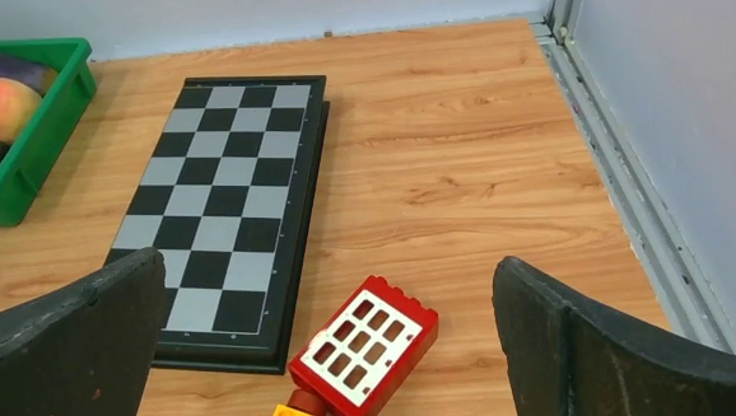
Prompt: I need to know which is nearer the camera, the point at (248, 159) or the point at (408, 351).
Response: The point at (408, 351)

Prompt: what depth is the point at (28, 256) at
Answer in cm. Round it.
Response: 50 cm

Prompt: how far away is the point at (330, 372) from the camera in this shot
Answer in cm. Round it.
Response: 38 cm

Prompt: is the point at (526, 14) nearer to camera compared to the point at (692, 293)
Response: No

